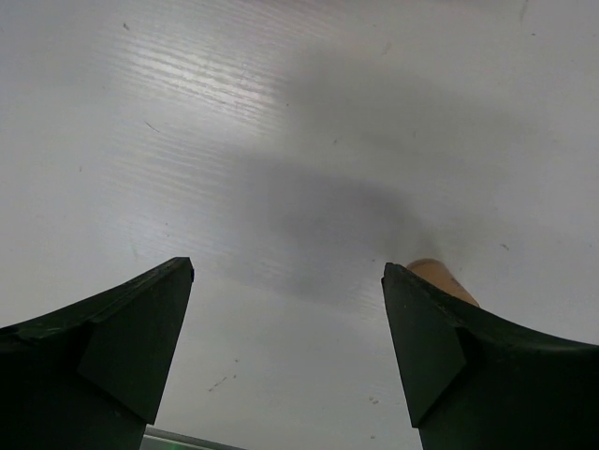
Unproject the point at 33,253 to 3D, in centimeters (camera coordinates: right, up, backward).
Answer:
(-18.7, -1.8, -25.6)

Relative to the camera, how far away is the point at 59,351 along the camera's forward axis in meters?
0.069

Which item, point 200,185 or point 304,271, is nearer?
point 200,185

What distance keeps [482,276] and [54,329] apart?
0.264 meters

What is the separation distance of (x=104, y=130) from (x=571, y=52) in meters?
0.289

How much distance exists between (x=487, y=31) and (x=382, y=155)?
9.2 centimetres

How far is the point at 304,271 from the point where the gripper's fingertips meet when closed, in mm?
114

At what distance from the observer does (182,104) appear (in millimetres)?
225

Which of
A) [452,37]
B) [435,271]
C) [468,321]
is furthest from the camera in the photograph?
[435,271]

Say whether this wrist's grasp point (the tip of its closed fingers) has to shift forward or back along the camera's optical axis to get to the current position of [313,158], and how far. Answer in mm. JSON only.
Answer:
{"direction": "forward", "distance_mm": 87}

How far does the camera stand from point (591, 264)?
262 millimetres

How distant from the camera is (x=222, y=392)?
29.7 centimetres

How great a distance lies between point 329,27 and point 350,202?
10.6 centimetres

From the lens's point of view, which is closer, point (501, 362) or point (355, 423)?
point (501, 362)

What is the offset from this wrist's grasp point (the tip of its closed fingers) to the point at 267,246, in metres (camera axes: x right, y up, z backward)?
(-0.016, 0.004, -0.106)

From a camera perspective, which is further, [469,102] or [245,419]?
[245,419]

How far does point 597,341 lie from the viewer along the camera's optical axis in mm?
284

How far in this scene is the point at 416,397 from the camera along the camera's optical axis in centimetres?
10.5

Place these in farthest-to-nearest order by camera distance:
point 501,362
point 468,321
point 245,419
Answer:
point 245,419 → point 468,321 → point 501,362

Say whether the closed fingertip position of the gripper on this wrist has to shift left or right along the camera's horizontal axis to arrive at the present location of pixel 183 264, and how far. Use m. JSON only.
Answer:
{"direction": "left", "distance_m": 0.039}

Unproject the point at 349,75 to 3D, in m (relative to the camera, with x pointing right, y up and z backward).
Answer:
(0.030, 0.092, -0.221)

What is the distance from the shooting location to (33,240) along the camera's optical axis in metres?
0.253

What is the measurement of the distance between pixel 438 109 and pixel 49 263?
0.932 ft

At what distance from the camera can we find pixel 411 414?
0.110 m

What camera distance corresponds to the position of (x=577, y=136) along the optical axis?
0.233m

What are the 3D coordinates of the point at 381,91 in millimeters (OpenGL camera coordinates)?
(50, 83, -224)

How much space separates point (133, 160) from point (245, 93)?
0.278 feet
